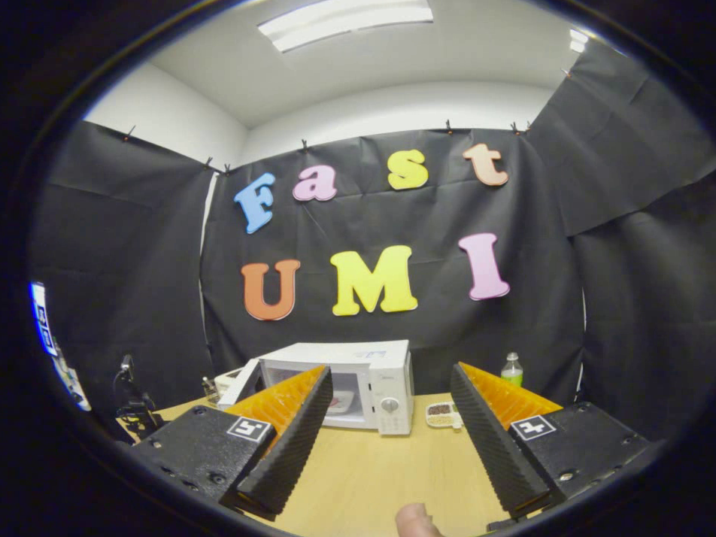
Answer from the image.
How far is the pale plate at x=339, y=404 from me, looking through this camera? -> Measured from the camera, the pale plate at x=339, y=404 is 24.4 in away.
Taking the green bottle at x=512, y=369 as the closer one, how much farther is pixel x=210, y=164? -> The depth offset of pixel x=210, y=164 relative to the green bottle at x=512, y=369 is 26.1 in.
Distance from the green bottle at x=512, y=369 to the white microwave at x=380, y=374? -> The distance from the white microwave at x=380, y=374 to the green bottle at x=512, y=369 is 13.7 in.
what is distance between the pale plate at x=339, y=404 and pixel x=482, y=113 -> A string stretched from the pale plate at x=339, y=404 to pixel x=482, y=113 would measure 71.7 in.
